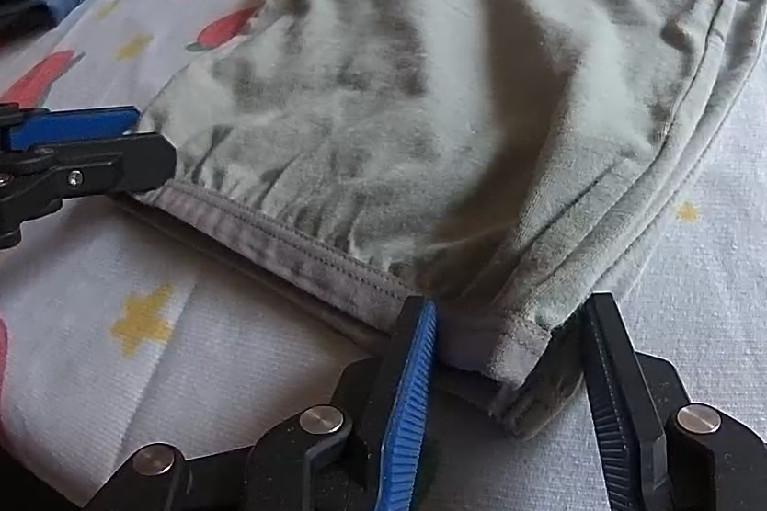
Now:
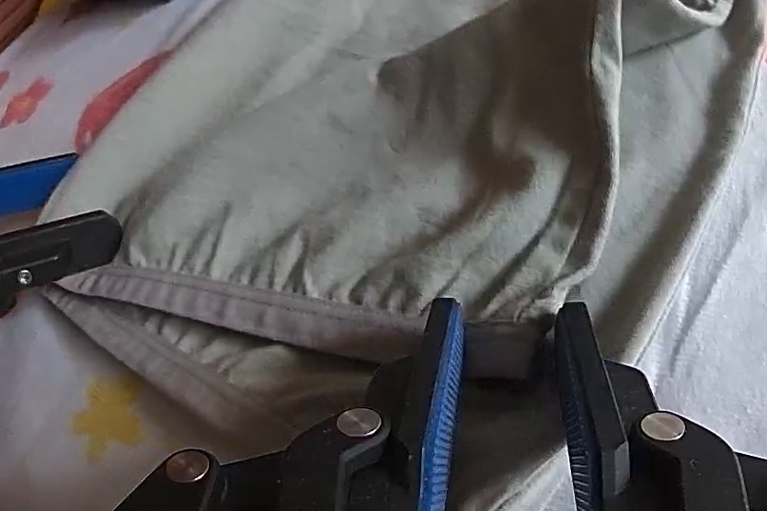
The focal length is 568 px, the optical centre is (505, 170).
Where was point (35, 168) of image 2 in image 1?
moved
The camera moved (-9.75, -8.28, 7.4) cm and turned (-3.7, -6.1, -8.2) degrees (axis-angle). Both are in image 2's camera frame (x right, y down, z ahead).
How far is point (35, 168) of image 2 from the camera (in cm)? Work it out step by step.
In image 1: it moved, so can't triangulate
Depth by eye ~ 16.8 cm
